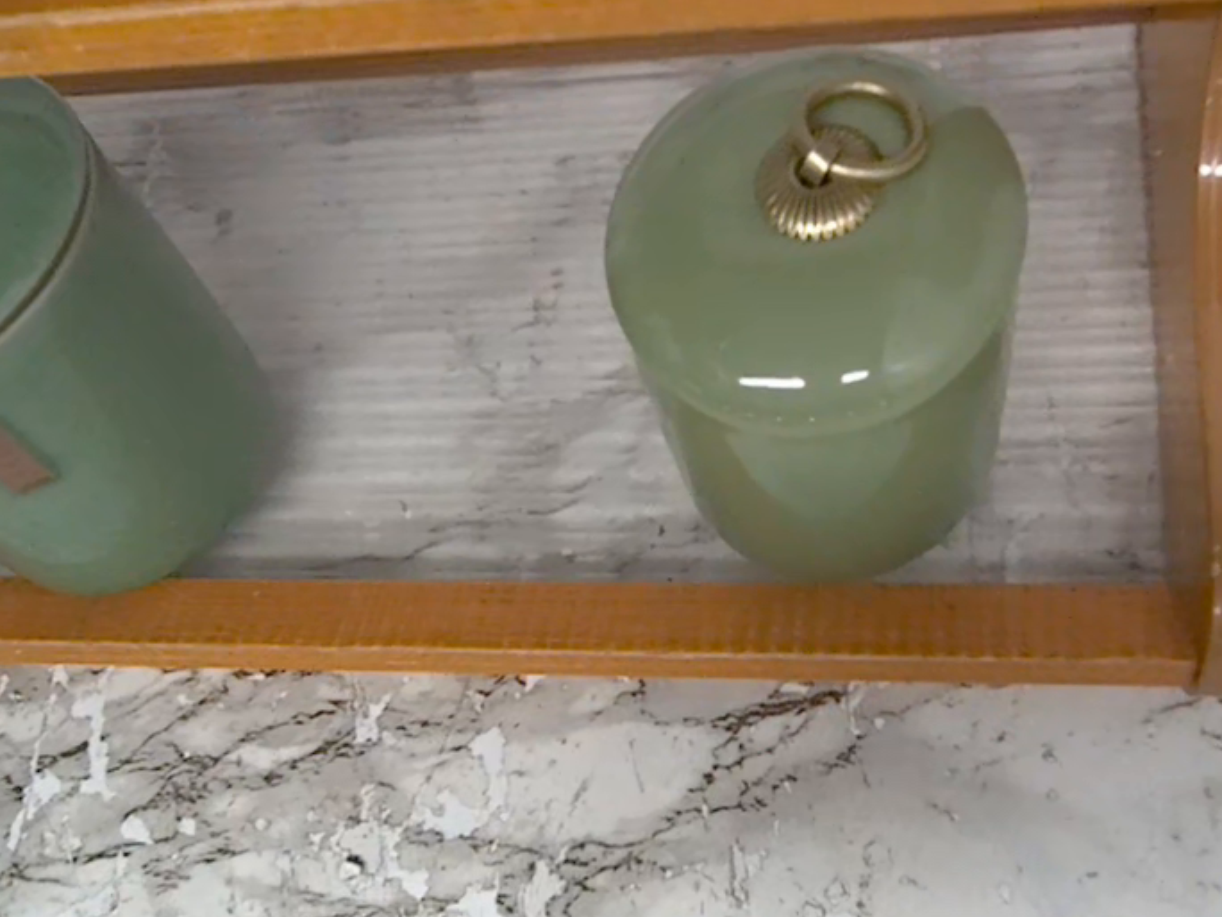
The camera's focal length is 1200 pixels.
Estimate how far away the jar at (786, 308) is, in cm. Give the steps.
Real size ≈ 7.1 cm
Edge pixels: (609, 284), (1009, 339)
Size in pixels = √((1009 − 609)² + (339 − 284)²) = 404 px
Depth = focal length × real size ÷ size in pixels = 1200 × 7.1 ÷ 404 = 21.1 cm
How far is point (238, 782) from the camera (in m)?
0.298
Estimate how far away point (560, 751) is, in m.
0.289
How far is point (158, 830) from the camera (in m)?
0.297
